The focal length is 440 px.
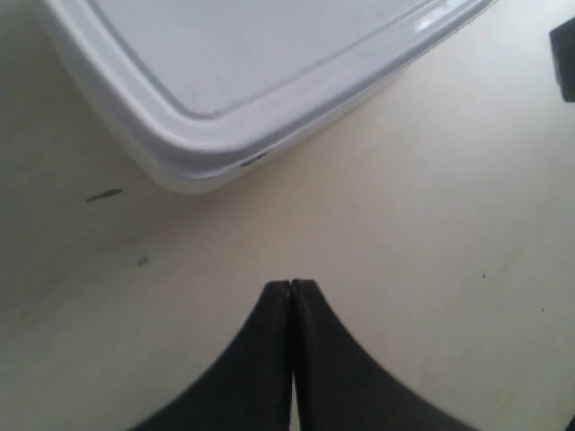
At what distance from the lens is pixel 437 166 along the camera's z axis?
240 mm

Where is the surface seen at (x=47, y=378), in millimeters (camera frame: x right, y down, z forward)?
(-88, 67, 164)

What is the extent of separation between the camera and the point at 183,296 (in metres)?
0.185

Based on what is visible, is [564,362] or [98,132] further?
[564,362]

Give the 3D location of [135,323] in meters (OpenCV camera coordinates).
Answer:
(-0.060, 0.051, 0.177)

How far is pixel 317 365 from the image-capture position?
3.01 inches

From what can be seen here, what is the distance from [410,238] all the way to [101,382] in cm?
15.0

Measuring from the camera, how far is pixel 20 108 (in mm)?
188

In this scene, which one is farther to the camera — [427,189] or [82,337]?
[427,189]

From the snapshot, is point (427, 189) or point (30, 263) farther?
point (427, 189)

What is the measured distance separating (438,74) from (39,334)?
0.237 meters

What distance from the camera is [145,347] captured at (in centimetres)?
17.6

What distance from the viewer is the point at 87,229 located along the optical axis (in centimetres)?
18.2

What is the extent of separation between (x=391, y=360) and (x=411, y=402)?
148 mm

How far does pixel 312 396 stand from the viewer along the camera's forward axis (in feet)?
0.221

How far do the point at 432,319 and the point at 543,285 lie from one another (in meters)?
0.071

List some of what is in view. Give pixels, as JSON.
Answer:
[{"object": "container", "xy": [270, 54]}]

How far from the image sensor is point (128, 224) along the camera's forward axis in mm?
187
